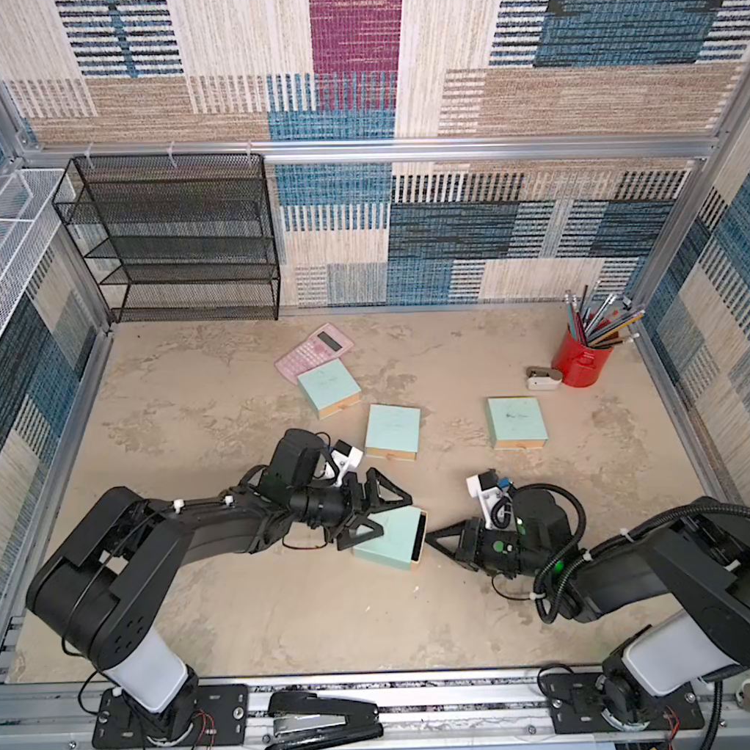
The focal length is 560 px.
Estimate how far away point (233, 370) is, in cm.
113.5
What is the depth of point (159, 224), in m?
1.103
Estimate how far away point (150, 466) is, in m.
1.003
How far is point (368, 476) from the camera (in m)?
0.800
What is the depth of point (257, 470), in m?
0.750
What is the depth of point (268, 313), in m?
1.085
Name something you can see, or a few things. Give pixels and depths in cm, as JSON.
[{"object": "pink calculator", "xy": [326, 343], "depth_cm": 114.7}, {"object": "mint jewelry box near calculator", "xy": [329, 389], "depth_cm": 105.9}, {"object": "black wire shelf rack", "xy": [151, 232], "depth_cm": 110.7}, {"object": "white tape dispenser", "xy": [538, 379], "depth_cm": 108.4}, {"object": "mint jewelry box", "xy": [514, 423], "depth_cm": 100.7}, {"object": "red pencil cup", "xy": [579, 365], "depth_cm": 103.9}]
